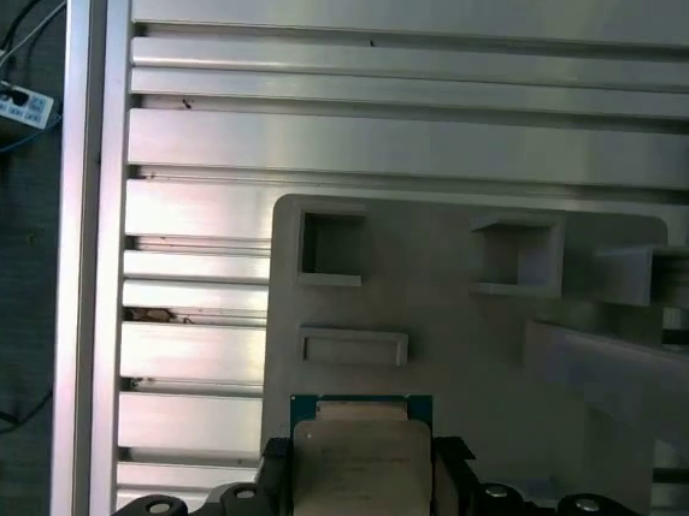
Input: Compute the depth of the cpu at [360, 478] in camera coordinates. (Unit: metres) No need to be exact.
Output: It's 0.14 metres away.
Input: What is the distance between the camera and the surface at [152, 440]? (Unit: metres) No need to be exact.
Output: About 0.26 metres from the camera.
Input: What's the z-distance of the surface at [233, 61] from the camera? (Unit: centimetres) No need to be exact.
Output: Depth: 27 centimetres.
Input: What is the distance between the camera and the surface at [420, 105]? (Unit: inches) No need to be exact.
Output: Estimated at 11 inches.
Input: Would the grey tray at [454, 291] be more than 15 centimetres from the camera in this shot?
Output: Yes.
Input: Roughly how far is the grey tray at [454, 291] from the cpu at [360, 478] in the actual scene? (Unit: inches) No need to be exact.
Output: About 5 inches.
